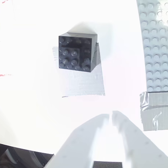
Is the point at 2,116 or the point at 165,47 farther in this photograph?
the point at 2,116

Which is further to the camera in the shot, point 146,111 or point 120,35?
point 146,111

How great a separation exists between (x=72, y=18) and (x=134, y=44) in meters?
0.067

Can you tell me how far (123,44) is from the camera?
185mm

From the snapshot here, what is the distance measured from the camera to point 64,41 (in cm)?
18.1

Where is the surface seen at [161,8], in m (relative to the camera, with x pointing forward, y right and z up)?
(0.156, 0.070, 0.068)

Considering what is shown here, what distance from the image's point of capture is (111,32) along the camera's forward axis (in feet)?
0.602

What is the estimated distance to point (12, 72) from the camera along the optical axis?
0.243 m

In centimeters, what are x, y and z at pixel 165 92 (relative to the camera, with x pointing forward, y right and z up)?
(18.8, 8.2, -0.9)

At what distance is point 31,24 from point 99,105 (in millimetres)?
119

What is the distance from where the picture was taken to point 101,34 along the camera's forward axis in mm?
188

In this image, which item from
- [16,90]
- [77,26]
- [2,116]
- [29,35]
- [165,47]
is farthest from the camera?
[2,116]

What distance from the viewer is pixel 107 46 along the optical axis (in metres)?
0.190

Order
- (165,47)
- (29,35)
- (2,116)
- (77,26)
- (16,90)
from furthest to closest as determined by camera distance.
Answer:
(2,116) > (16,90) > (29,35) > (77,26) > (165,47)

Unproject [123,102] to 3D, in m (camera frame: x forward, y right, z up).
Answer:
(0.210, 0.041, -0.020)

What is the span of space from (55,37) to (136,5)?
90mm

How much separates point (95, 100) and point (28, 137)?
5.35 inches

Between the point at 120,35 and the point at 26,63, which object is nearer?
the point at 120,35

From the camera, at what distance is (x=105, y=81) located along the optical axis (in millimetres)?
207

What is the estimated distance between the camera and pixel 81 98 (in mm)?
225

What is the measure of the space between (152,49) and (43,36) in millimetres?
114

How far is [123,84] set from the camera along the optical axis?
0.202 meters

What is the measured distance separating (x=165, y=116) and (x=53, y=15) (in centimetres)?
16.1
